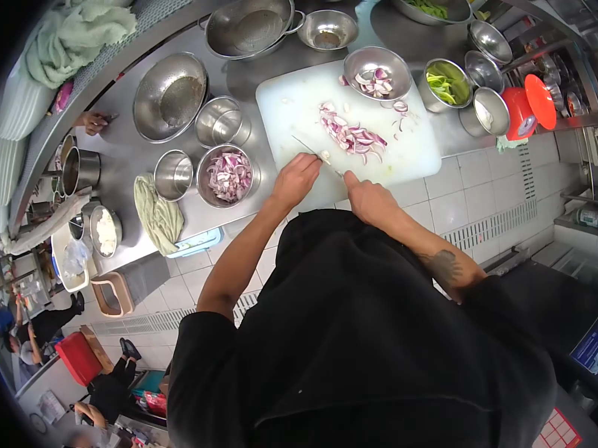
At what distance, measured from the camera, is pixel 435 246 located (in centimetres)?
34.9

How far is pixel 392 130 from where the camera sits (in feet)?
1.59

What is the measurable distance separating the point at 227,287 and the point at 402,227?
0.32 meters

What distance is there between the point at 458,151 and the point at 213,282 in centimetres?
67.6

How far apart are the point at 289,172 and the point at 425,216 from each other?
120.8 centimetres

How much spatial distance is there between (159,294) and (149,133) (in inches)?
69.17

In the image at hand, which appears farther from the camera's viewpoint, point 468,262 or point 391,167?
point 391,167

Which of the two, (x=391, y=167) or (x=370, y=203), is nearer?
(x=370, y=203)

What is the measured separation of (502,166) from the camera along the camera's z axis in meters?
1.21

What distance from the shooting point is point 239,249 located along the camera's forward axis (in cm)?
40.9

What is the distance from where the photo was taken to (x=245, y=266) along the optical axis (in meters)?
0.42

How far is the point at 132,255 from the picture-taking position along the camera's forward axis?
0.58 meters

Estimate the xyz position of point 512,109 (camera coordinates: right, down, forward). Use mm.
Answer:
(642, -372, 413)

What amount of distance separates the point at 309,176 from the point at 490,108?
1.917 ft

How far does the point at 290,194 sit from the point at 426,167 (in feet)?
1.10

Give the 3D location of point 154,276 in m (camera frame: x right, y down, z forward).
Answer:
(-0.984, 0.338, 1.315)

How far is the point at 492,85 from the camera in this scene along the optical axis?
409 millimetres

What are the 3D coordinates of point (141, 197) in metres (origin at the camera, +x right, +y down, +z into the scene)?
(-0.453, -0.077, 0.545)

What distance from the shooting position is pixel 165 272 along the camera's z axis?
1.43m

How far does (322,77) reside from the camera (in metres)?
0.48
